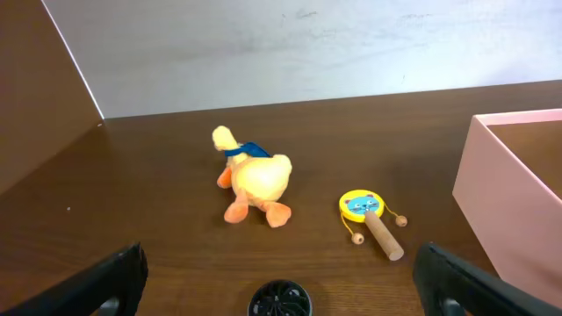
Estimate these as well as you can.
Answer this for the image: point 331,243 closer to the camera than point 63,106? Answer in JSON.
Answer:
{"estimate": true}
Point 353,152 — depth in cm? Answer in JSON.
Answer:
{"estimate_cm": 43.8}
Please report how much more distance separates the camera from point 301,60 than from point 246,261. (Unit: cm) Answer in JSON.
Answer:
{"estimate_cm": 27.9}
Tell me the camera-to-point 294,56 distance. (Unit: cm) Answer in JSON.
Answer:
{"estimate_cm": 57.7}
